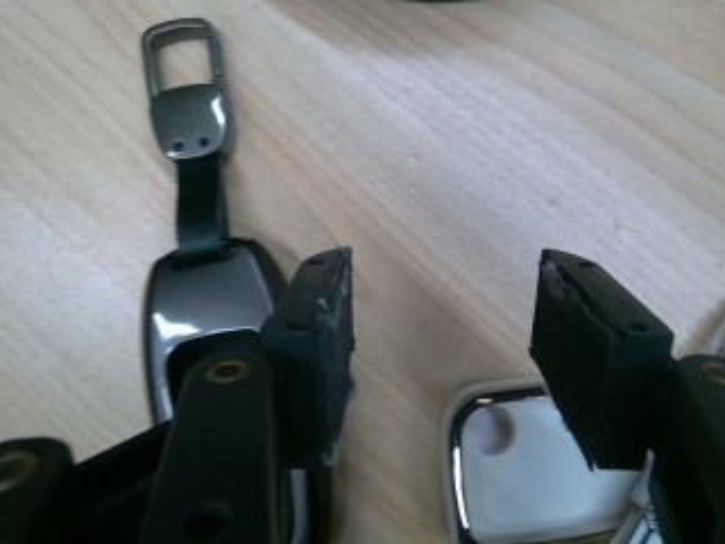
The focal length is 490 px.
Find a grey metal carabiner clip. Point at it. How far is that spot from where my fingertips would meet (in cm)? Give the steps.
Where the fingertips would meet: at (443, 300), depth ≈ 11.2 cm
Grey metal carabiner clip: at (191, 107), depth ≈ 13.1 cm
Forward = object depth − fingertip depth = 13.1 − 11.2 = 1.9 cm
Right of the fingertips ≈ -6.6 cm
Down from the fingertips ≈ -5.0 cm
Total distance = √(forward² + right² + down²) = √(1.9² + (-6.6)² + (-5.0)²) = 8.5 cm
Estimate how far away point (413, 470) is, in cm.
13.4
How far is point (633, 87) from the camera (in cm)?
14.7
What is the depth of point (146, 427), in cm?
13.1
